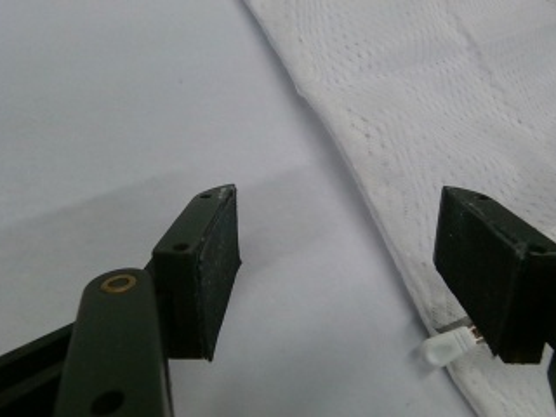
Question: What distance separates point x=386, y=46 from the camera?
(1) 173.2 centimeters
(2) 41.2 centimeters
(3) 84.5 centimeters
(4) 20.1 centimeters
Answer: 4

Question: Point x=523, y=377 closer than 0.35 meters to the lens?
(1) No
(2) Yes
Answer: 2

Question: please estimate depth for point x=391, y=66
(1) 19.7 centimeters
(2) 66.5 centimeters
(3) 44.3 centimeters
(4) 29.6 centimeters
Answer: 1

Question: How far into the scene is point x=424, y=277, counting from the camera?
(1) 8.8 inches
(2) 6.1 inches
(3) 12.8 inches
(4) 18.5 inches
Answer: 2

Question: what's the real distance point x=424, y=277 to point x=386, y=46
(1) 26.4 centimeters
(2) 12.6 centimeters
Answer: 2

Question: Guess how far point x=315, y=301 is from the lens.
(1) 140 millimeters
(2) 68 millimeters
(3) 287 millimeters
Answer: 1

